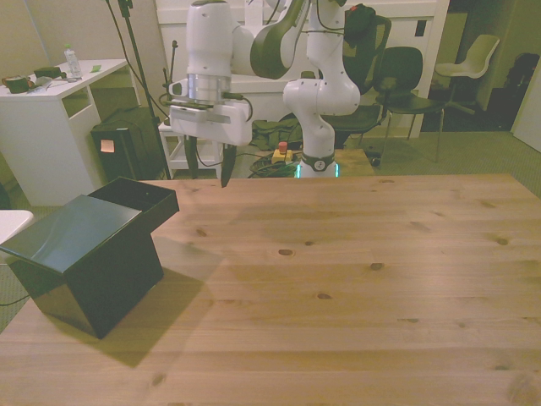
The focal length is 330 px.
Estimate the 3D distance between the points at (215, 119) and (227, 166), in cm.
9.5
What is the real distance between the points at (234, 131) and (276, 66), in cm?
15.0
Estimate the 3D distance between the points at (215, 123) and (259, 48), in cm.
16.3
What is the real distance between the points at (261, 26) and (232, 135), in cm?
21.7
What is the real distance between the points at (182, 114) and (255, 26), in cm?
22.8
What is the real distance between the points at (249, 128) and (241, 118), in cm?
2.9
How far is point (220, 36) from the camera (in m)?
0.595
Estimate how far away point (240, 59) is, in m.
0.657
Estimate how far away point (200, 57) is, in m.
0.606
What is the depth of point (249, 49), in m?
0.636
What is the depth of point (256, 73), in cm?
66.7
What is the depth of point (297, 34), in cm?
68.6
